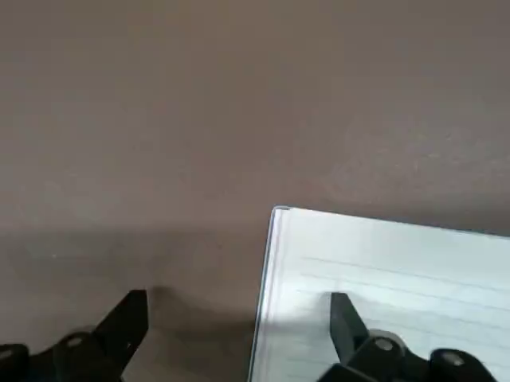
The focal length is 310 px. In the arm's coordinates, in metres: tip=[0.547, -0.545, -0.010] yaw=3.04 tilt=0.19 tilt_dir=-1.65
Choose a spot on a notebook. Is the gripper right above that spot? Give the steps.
Notebook: at (431, 286)
Where the gripper would land: (240, 295)
Gap right in the image ~ 0.089 m
Gap up in the image ~ 0.008 m
Image right, in the arm's axes = (cos(yaw), sin(yaw)) = (cos(3.04), sin(3.04)) = (-0.995, 0.101)
Image up, in the arm's axes = (-sin(yaw), cos(yaw)) = (-0.101, -0.995)
Move = gap right * image right + gap up * image up = 0.089 * (-0.995, 0.101) + 0.008 * (-0.101, -0.995) = (-0.089, 0.001) m
Target = tip + move = (0.547, -0.545) + (-0.089, 0.001) = (0.458, -0.544) m
Length of the move = sqrt((-0.089)**2 + 0.001**2) = 0.089 m
Lined up (within 0.02 m)? 0.089 >= 0.02, so no
